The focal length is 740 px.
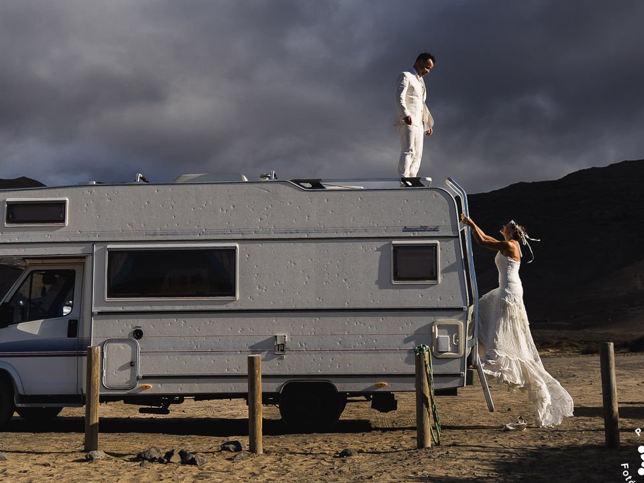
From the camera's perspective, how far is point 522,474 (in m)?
6.77

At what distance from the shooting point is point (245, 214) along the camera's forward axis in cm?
960

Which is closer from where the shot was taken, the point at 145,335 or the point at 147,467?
the point at 147,467

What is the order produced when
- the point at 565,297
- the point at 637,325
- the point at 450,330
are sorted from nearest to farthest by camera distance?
the point at 450,330 < the point at 637,325 < the point at 565,297

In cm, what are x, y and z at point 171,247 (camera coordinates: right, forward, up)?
(-193, 951, -8)

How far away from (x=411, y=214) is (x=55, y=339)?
4937mm

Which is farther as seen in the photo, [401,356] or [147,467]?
[401,356]

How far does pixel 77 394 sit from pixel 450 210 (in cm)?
537

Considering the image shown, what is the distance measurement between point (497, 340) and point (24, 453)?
574cm

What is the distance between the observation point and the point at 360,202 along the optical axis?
955cm

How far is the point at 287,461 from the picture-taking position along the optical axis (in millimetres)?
7825

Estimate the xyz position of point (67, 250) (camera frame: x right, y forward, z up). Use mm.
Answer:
(-3303, 9603, -115)

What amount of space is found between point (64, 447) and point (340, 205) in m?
4.47

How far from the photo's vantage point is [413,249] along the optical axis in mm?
9406

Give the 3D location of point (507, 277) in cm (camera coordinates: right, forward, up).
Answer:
(237, 950, -46)

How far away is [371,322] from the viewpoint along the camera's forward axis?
934cm

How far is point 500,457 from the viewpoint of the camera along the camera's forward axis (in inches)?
295

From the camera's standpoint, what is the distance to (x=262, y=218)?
9.58 metres

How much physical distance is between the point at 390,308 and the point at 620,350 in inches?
886

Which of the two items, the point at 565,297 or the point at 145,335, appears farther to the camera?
the point at 565,297

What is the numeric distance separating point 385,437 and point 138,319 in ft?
11.4

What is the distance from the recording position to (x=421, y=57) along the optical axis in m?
10.4

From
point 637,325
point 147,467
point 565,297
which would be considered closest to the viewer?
point 147,467
